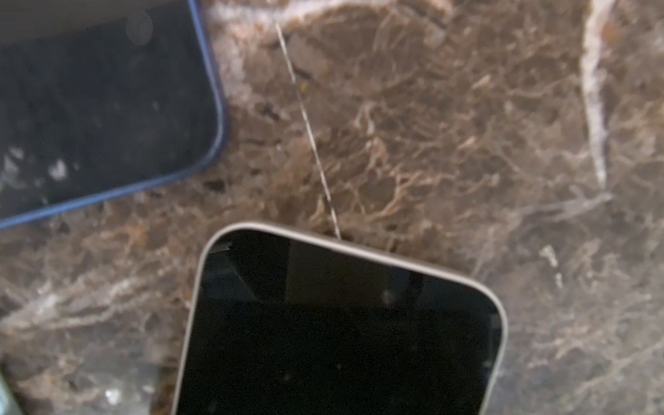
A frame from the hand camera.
**What is the distance between the camera and the phone located at (332, 360)?
A. 12 centimetres
B. 17 centimetres
C. 6 centimetres
D. 8 centimetres**
D. 8 centimetres

**distance from camera to the point at (659, 251)?
A. 9 centimetres
B. 4 centimetres**
A. 9 centimetres

**Depth to the point at (165, 80), please.
A. 17 centimetres
B. 5 centimetres
C. 11 centimetres
D. 8 centimetres**
D. 8 centimetres

**Could you estimate how far the point at (481, 69) is from the camera?
A. 9 centimetres
B. 2 centimetres
C. 1 centimetre
D. 4 centimetres**
A. 9 centimetres

**Find the depth of the point at (36, 100).
A. 5 centimetres
B. 8 centimetres**
B. 8 centimetres

**please estimate depth for the point at (476, 1)
A. 18 centimetres
B. 36 centimetres
C. 9 centimetres**
C. 9 centimetres

**Compute the depth of the point at (80, 398) in camera coordinates.
A. 9 centimetres
B. 2 centimetres
C. 5 centimetres
D. 3 centimetres**
A. 9 centimetres

**What's the depth of the point at (311, 336) in this frame?
A. 17 centimetres
B. 8 centimetres
C. 12 centimetres
D. 23 centimetres**
B. 8 centimetres

